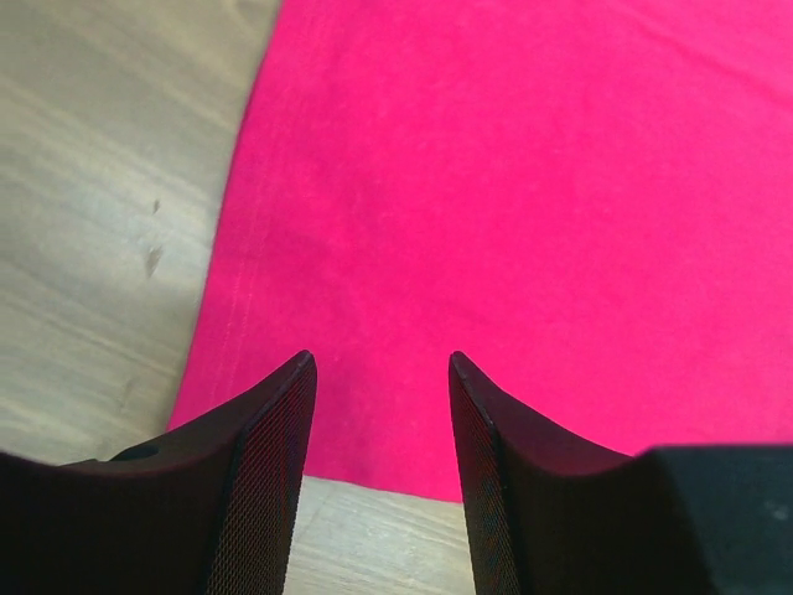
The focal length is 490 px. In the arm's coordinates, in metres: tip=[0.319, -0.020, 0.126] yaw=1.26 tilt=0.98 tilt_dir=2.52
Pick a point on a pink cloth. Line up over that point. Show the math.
Pink cloth: pixel (543, 189)
Going straight down, the gripper lands at: (300, 346)
Error right in the picture ~ 0.152 m
Error up in the picture ~ 0.095 m
Picture right, in the arm's axes = (cos(yaw), sin(yaw)) = (cos(1.26), sin(1.26)) = (0.306, 0.952)
Picture up, in the arm's axes = (-sin(yaw), cos(yaw)) = (-0.952, 0.306)
Move = error right * picture right + error up * picture up = 0.152 * (0.306, 0.952) + 0.095 * (-0.952, 0.306) = (-0.044, 0.174) m
Goal = tip + move = (0.319, -0.020) + (-0.044, 0.174) = (0.275, 0.154) m
Distance to move = sqrt((-0.044)**2 + 0.174**2) = 0.179 m
Lined up before moving (within 0.02 m)? 0.179 >= 0.02, so no
